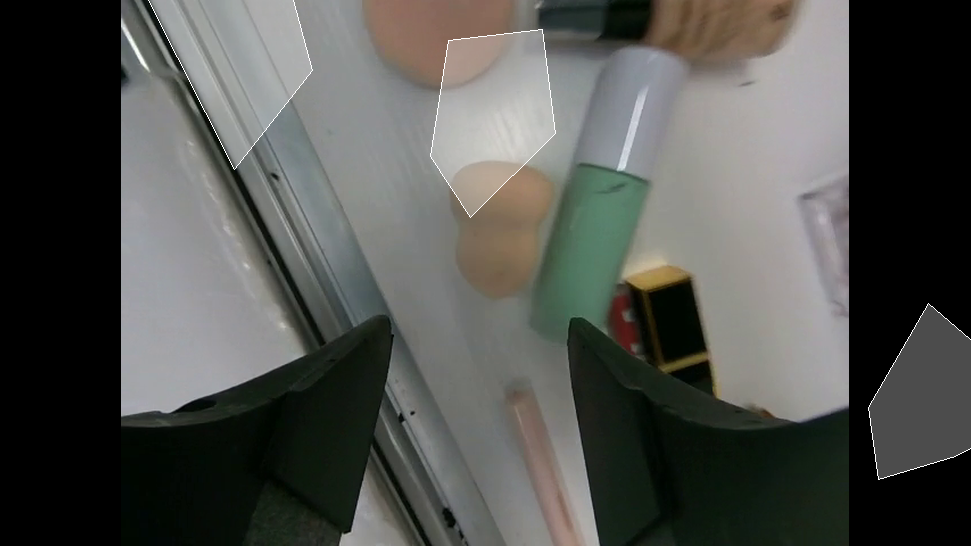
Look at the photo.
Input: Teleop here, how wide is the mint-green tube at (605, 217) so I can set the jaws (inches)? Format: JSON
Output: {"value_in": 1.3}
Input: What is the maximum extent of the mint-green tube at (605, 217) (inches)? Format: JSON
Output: {"value_in": 4.6}
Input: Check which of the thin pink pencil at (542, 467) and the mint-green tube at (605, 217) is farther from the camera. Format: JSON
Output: {"value": "thin pink pencil"}
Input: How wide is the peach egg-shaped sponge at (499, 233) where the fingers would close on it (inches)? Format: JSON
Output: {"value_in": 1.4}
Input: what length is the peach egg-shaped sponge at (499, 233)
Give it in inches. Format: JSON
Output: {"value_in": 2.2}
